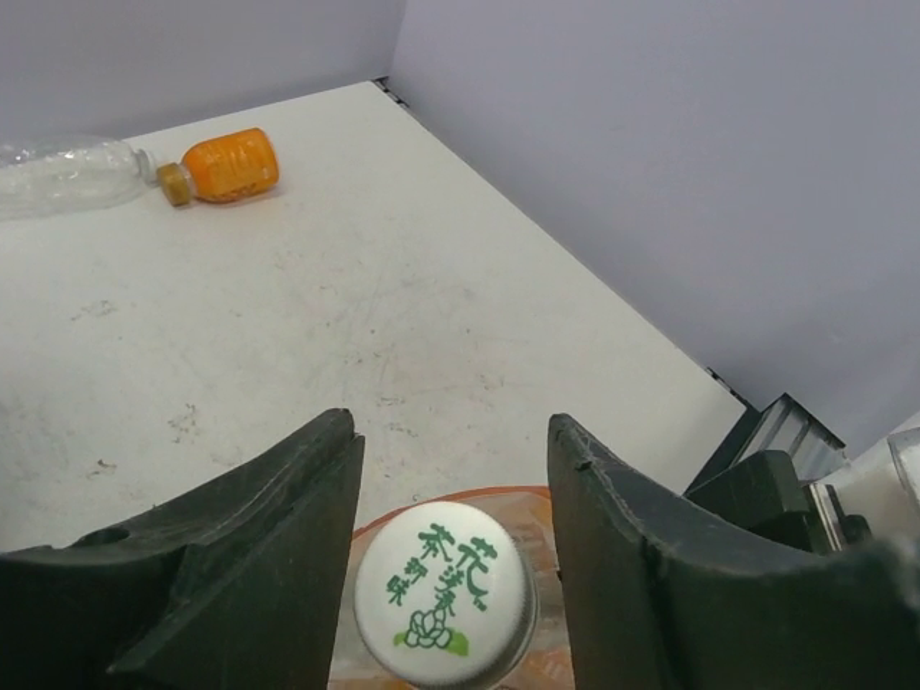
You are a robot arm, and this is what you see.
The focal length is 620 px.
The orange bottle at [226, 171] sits 25 in from the camera.
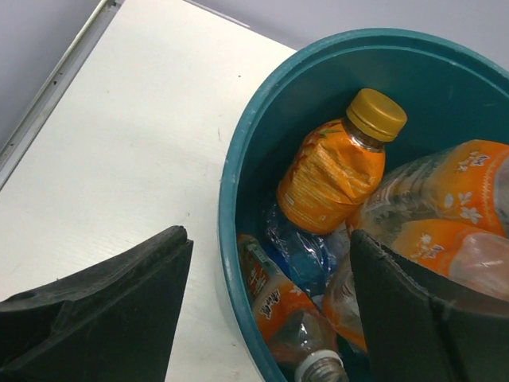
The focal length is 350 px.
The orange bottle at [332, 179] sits 10 in from the camera.
